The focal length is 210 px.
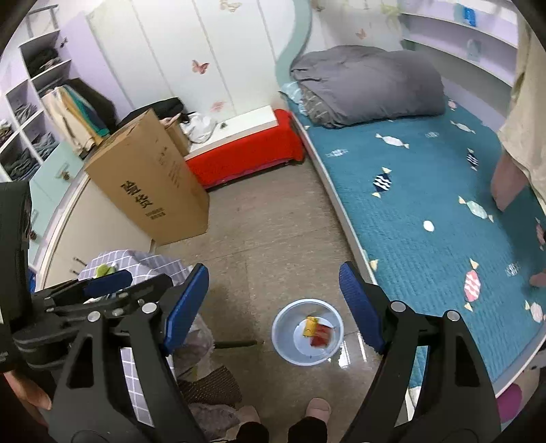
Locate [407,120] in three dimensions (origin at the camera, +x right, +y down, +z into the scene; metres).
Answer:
(0.722, -0.484, 0.900)

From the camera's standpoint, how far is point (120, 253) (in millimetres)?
447

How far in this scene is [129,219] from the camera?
117.4 cm

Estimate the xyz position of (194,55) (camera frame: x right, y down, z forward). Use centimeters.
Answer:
(-55.3, -106.7, 108.1)

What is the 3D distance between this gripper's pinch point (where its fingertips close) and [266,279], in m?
0.978

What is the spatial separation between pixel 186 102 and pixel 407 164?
1492 mm

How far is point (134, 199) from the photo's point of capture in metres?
1.051

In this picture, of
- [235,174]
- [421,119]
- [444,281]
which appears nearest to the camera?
[444,281]

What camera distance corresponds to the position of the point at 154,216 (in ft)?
3.868

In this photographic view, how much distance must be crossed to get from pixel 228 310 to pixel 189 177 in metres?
0.873

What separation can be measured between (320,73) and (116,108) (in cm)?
146.6

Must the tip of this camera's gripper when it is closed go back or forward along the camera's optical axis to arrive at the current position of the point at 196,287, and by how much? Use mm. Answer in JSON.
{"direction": "back", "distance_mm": 38}

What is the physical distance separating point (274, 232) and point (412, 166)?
0.824 metres

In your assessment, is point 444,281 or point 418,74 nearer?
point 444,281

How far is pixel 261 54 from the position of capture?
1171 millimetres

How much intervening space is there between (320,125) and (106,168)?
117.4 centimetres

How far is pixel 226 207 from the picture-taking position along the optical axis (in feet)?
4.790

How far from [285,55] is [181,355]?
166.5 centimetres

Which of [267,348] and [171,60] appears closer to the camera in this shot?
[267,348]

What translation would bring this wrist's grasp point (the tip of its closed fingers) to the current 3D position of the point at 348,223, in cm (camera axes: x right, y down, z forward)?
(25.1, 1.1, 56.1)

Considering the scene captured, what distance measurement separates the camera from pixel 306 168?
4.859ft

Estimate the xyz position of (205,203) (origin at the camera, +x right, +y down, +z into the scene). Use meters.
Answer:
(-0.501, -0.045, 1.459)

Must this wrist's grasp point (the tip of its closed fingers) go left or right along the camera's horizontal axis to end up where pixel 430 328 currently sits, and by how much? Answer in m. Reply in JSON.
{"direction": "right", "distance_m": 0.062}

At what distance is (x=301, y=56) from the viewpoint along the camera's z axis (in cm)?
119.2

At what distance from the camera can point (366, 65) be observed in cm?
82.9

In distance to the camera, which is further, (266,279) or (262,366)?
(266,279)

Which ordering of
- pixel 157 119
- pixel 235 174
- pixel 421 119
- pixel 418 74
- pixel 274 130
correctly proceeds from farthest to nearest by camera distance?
1. pixel 235 174
2. pixel 274 130
3. pixel 157 119
4. pixel 421 119
5. pixel 418 74
